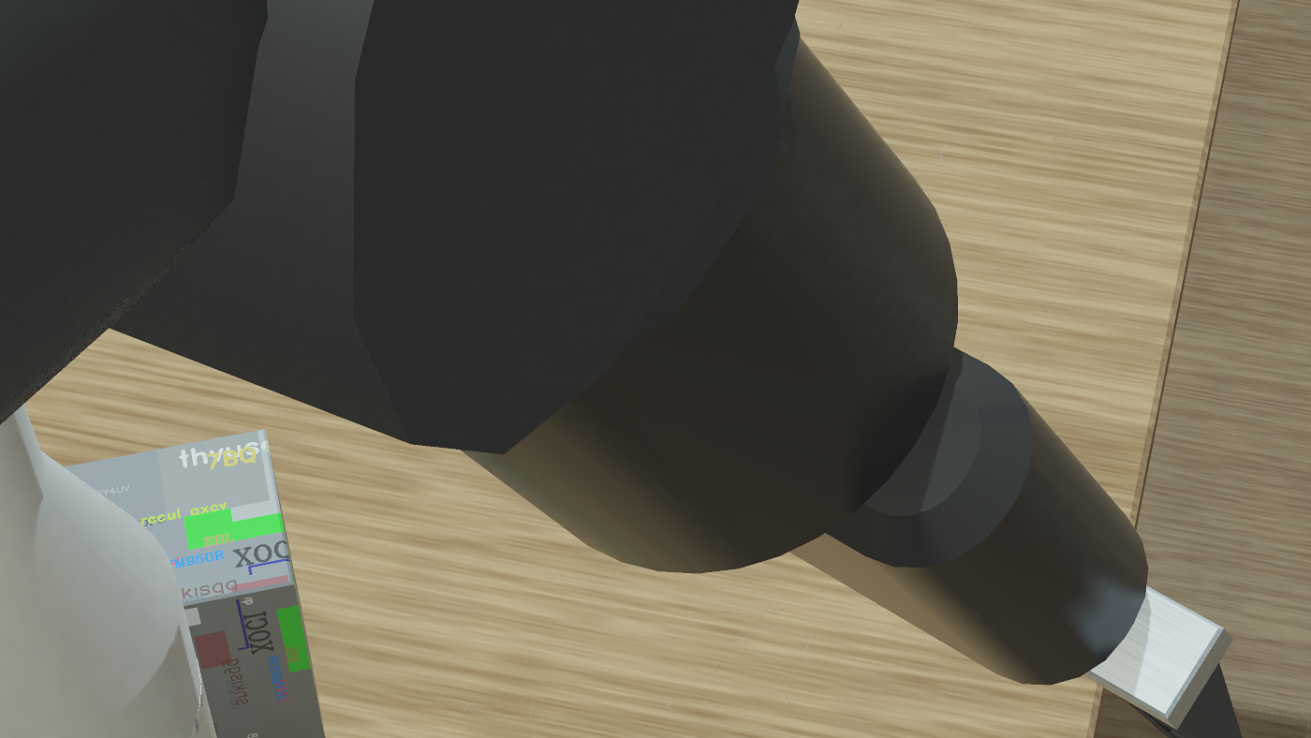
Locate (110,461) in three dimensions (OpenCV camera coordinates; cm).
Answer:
(-15.5, 2.6, 87.7)

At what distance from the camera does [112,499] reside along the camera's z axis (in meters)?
0.868

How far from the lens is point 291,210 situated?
23.0cm

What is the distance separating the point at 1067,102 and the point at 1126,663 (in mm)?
693

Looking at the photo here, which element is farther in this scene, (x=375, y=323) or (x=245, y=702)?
(x=245, y=702)

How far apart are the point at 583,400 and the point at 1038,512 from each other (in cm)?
7.5

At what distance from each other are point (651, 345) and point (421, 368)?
80mm

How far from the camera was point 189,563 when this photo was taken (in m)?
0.853

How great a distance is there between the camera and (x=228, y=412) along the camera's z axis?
3.320ft

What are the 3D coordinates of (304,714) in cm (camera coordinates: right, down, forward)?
(-10.2, 10.0, 89.5)

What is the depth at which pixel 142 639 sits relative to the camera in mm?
715

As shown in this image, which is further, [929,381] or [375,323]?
[929,381]

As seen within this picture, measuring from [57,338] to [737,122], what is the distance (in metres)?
0.108

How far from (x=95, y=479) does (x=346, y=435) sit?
0.144m

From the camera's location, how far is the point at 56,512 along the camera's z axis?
69.2 cm

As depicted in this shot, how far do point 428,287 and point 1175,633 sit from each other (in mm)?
199

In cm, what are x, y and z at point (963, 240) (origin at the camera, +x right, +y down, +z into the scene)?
(10.5, -4.4, 105.2)

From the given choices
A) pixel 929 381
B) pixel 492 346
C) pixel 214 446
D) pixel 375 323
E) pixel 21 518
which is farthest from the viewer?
pixel 214 446

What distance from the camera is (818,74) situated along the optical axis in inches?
13.68

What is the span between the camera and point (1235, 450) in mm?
1787

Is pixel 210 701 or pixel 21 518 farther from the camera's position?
pixel 210 701

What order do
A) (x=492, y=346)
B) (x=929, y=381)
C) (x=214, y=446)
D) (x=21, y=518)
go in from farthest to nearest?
1. (x=214, y=446)
2. (x=21, y=518)
3. (x=929, y=381)
4. (x=492, y=346)

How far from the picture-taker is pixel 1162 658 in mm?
416
